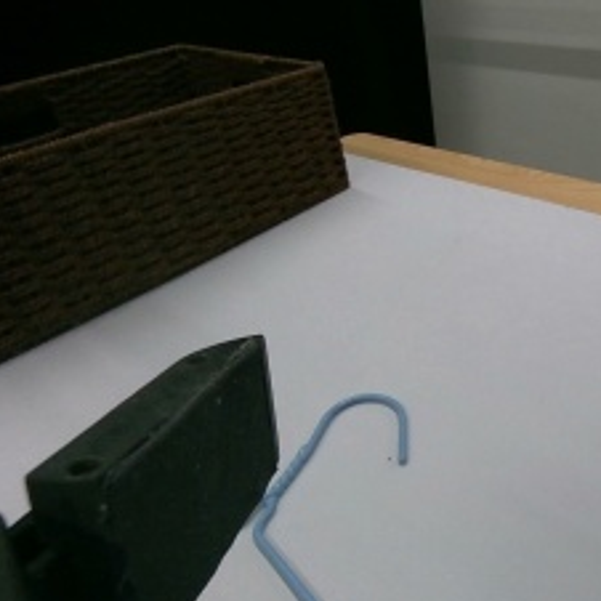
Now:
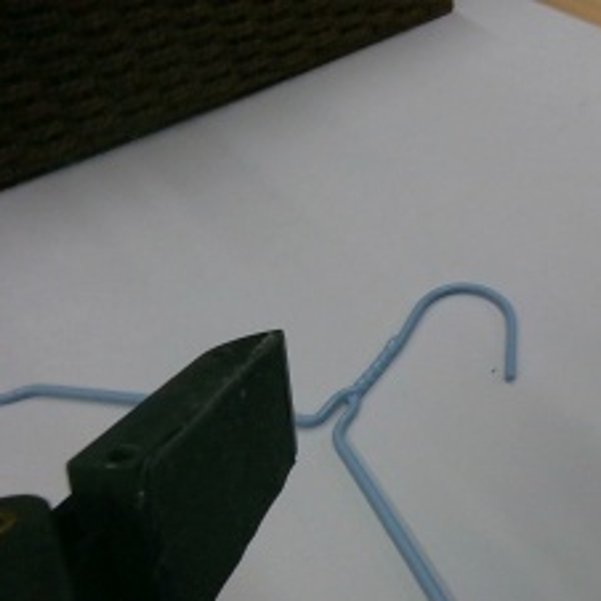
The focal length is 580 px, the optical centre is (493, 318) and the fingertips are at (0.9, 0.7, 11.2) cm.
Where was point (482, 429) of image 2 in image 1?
[383, 507]
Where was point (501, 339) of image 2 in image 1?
[395, 432]
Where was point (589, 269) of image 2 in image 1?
[467, 367]
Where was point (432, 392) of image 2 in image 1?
[339, 484]
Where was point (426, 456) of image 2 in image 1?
[336, 536]
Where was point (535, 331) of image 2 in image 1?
[428, 423]
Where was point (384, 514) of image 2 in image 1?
[299, 590]
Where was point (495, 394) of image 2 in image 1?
[393, 478]
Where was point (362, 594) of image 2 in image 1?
out of view
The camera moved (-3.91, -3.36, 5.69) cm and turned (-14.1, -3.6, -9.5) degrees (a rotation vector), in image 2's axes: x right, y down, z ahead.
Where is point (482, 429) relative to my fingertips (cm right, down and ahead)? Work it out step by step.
In image 1: (383, 507)
Lens distortion: small
With the camera's turn undone = (383, 507) rotated by (14.1, 3.6, 9.5) degrees = (408, 341)
Parallax in y = 341 - 429 = -88 px
Pixels from centre = 341 - 318 = 23 px
Depth = (focal length * move down - pixels from centre * move ahead) / parallax = (580 * (-3.36) - 23 * 5.69) / (-88) = (-1948.8 - 130.87) / (-88) = -2079.67 / (-88) = 23.6 cm
Right of the camera = (x - centre x) * depth / focal length = (482 - 493) * 23.6 / 580 = -0.4 cm
Down from the camera = (y - centre y) * depth / focal length = (429 - 318) * 23.6 / 580 = 4.5 cm
From the fingertips = (right, down, depth) - fingertips = (-0.4, 4.5, 23.6) - (0.9, 0.7, 11.2) = (-1.3, 3.8, 12.4) cm
Between the fingers? no
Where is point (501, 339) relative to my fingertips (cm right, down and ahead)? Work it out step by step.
In image 1: (395, 432)
Lens distortion: small
With the camera's turn undone = (395, 432) rotated by (14.1, 3.6, 9.5) degrees = (428, 274)
Parallax in x = 428 - 501 = -73 px
Pixels from centre = 428 - 493 = -65 px
Depth = (focal length * move right - pixels from centre * move ahead) / parallax = (580 * (-3.91) - (-65) * 5.69) / (-73) = (-2267.8 - (-369.85)) / (-73) = -1897.95 / (-73) = 26.0 cm
Right of the camera = (x - centre x) * depth / focal length = (501 - 493) * 26.0 / 580 = 0.4 cm
Down from the camera = (y - centre y) * depth / focal length = (339 - 318) * 26.0 / 580 = 0.9 cm
From the fingertips = (right, down, depth) - fingertips = (0.4, 0.9, 26.0) - (0.9, 0.7, 11.2) = (-0.5, 0.2, 14.8) cm
Between the fingers? no
